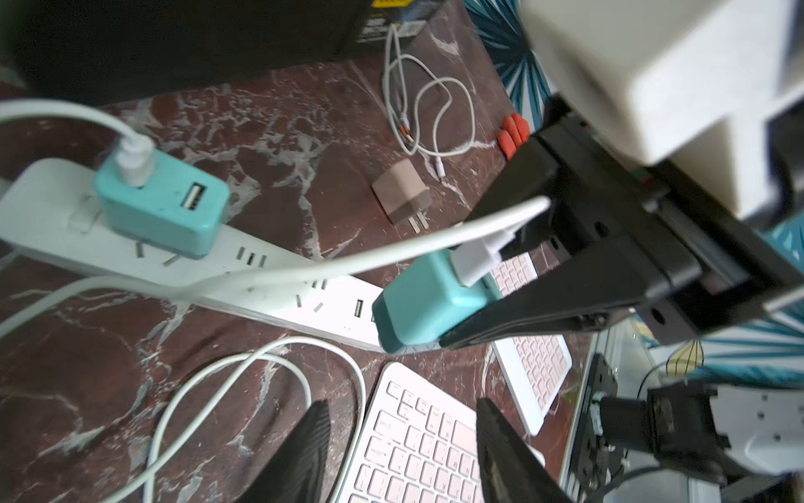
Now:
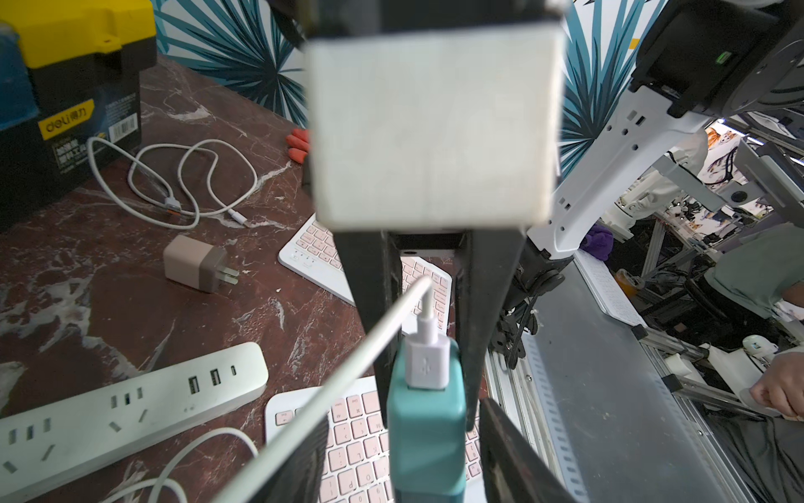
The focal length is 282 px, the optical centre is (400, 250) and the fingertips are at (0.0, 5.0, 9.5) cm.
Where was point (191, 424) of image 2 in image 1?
[333, 338]
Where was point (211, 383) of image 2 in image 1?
[369, 316]
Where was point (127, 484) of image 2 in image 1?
[274, 352]
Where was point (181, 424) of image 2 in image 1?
[329, 334]
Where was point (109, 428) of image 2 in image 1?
[295, 299]
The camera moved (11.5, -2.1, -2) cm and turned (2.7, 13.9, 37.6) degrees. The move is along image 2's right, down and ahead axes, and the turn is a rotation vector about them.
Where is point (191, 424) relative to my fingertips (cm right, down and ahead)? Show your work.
Same point in image 1: (333, 338)
Lens distortion: small
With the camera's turn undone = (333, 338) rotated by (-2.7, -13.9, -37.6) degrees = (339, 405)
Parallax in x = 339 - 191 = 148 px
Pixels from centre = 339 - 400 = -61 px
Depth = (focal length * move right - pixels from centre * move ahead) / parallax = (282 * 11.5 - (-61) * (-2)) / 148 = (3243 - 122) / 148 = 3121 / 148 = 21.1 cm
Right of the camera ~ -15.8 cm
Down from the camera ~ 12.2 cm
From the fingertips = (right, down, depth) - fingertips = (-15.8, 12.2, 21.1) - (0.0, 5.0, 9.5) = (-15.8, 7.2, 11.6) cm
Between the fingers? no
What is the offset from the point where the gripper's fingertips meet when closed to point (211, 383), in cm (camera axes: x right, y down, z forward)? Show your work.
Same point in image 1: (369, 316)
Lens distortion: small
With the camera's turn undone = (369, 316) rotated by (-2.7, -13.9, -37.6) degrees = (356, 360)
Parallax in x = 356 - 211 = 145 px
Pixels from centre = 356 - 400 = -44 px
Depth = (focal length * move right - pixels from centre * move ahead) / parallax = (282 * 11.5 - (-44) * (-2)) / 145 = (3243 - 88) / 145 = 3155 / 145 = 21.8 cm
Right of the camera ~ -14.7 cm
Down from the camera ~ 9.6 cm
From the fingertips = (right, down, depth) - fingertips = (-14.7, 9.6, 21.8) - (0.0, 5.0, 9.5) = (-14.7, 4.6, 12.3) cm
Between the fingers? no
